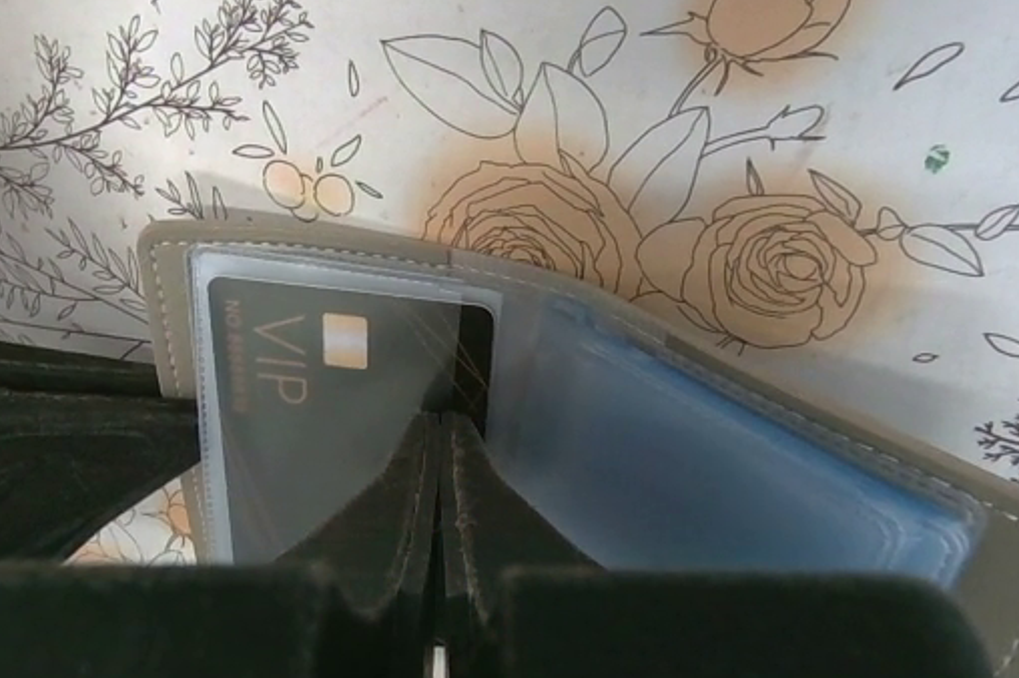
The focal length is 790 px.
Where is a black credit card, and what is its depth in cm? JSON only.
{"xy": [323, 370], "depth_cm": 15.1}
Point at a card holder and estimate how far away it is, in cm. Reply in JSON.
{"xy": [672, 462], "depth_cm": 13.4}
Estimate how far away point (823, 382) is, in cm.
12.7
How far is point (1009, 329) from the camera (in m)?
0.11
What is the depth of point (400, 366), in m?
0.15
